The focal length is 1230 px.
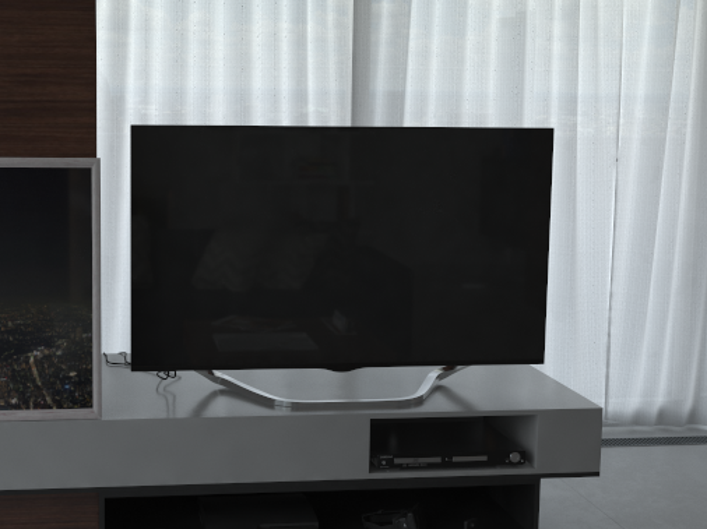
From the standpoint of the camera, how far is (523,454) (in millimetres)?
3557

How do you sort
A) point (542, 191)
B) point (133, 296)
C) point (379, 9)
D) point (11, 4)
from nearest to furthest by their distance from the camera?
point (11, 4)
point (133, 296)
point (542, 191)
point (379, 9)

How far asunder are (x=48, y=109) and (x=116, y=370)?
101cm

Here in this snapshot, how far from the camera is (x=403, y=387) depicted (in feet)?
12.3

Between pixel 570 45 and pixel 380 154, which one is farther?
pixel 570 45

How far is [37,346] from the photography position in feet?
10.6

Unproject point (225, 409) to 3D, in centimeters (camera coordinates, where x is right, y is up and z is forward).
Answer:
(-36, -41, 343)

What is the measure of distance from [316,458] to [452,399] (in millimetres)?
461

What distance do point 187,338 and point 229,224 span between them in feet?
1.15

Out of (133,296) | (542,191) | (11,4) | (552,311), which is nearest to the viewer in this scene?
(11,4)

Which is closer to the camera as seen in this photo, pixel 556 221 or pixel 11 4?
pixel 11 4

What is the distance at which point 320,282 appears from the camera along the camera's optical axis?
357 centimetres

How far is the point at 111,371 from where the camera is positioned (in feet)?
12.6

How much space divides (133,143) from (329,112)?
1583 mm

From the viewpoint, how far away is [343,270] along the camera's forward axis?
3.58 meters

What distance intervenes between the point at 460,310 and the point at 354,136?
0.61 m

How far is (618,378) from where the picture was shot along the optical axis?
208 inches

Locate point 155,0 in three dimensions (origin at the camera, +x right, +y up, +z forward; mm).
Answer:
(-762, 1019, 4706)

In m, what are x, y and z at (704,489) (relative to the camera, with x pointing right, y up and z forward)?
(1.24, -0.80, 4.54)

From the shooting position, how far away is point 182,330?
11.5ft

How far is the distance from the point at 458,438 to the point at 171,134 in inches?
48.0

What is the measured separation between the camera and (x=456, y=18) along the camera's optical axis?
4.88m
